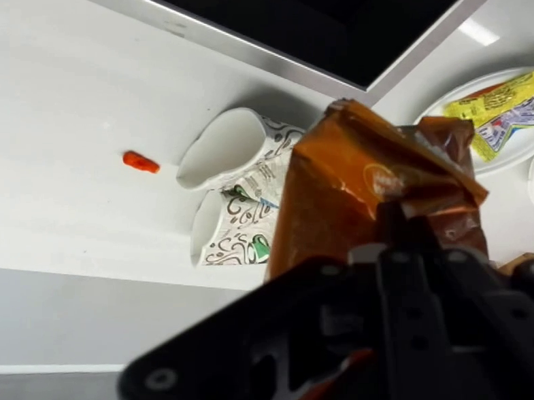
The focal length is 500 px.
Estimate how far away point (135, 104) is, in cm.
34.9
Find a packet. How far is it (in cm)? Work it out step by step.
Pixel: (324, 209)
Endpoints: (282, 192), (473, 170)
Size in pixels = sqrt((473 - 282)^2 + (192 - 170)^2) = 192 px
Actual size: about 6.5 cm
Distance from the camera = focal length * actual size / size in pixels = 500 * 6.5 / 192 = 16.9 cm
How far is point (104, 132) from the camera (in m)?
0.367
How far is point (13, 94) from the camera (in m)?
0.324
